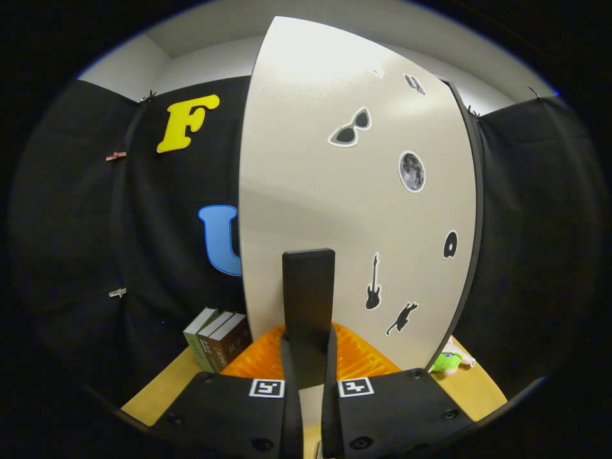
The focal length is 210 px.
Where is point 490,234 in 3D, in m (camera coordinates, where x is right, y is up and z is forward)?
(0.827, -0.012, 0.666)

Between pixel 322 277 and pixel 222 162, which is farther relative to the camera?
pixel 222 162

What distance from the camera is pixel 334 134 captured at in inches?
5.03

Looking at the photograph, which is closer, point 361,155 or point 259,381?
point 259,381

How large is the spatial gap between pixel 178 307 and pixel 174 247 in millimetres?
260

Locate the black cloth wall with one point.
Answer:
[90,254]

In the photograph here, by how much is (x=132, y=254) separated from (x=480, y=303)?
1474mm

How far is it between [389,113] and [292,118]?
0.081 meters

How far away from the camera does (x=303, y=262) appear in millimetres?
108

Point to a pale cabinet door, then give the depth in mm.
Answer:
[345, 191], 134 mm

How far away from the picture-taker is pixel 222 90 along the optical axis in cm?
60.1

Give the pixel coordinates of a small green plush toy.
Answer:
(447, 362)

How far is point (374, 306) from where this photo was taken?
145mm

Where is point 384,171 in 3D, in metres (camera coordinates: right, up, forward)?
(0.056, 0.049, 0.138)

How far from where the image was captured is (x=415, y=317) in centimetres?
15.3

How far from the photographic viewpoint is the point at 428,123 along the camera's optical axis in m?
0.140

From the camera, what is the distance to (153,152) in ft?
1.886

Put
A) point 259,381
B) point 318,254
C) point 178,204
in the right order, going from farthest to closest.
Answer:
point 178,204
point 318,254
point 259,381

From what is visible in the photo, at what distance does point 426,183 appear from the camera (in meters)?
0.144

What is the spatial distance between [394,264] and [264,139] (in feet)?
0.439

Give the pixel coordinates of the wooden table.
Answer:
(475, 389)
